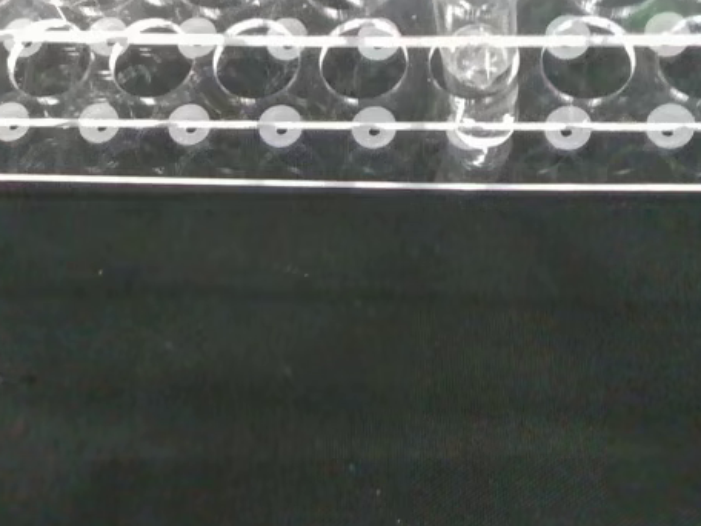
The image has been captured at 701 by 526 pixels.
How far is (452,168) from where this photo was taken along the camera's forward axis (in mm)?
239

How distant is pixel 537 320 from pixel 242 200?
0.08 m

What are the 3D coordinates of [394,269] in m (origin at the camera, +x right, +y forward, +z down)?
(0.011, 0.232, 0.002)

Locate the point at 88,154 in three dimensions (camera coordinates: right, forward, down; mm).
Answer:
(-68, 244, -28)

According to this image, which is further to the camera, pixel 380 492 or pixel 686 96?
pixel 686 96

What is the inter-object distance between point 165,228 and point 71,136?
3.6 centimetres

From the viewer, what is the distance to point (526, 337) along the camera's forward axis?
22.4 cm

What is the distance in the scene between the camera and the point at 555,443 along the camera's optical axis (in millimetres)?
215

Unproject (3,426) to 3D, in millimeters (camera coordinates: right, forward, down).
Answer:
(-83, 224, 40)

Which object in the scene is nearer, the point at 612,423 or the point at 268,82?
the point at 612,423

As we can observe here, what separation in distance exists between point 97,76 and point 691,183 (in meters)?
0.15

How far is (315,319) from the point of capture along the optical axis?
228mm

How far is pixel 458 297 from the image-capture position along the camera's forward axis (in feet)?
0.75

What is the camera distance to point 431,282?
0.23 m

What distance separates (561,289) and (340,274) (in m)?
0.05

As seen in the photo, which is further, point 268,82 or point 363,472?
point 268,82

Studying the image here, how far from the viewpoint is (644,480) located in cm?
21.2

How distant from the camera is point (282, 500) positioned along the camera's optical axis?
0.21 m

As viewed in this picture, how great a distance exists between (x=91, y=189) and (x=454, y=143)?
9.4cm

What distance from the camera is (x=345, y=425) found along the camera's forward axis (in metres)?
0.22

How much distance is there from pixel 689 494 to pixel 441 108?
0.11 meters
